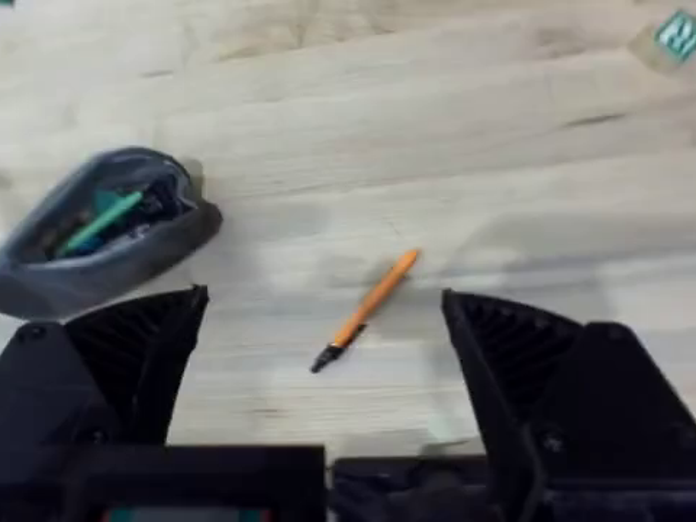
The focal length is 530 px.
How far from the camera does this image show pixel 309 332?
49.4cm

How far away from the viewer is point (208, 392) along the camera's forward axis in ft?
1.68

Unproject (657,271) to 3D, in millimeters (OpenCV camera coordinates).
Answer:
(252, 9, 448)

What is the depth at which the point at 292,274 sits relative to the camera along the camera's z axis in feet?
1.63

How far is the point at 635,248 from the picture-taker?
45.0 cm

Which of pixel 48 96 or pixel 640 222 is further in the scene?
pixel 48 96

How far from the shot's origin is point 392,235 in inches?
18.94

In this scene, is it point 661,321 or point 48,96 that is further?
point 48,96

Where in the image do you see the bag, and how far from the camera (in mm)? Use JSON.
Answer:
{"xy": [92, 231], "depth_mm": 485}

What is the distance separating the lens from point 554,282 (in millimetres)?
460

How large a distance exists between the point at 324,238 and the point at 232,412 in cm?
19.0

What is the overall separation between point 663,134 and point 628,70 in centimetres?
6.0

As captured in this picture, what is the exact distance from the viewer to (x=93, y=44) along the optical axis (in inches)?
20.72

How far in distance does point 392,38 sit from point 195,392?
382 mm

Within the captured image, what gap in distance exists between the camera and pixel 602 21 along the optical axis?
0.45 m

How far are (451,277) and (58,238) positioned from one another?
35.8 centimetres

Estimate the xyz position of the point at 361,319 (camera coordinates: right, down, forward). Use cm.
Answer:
(1.2, 5.3, 47.8)
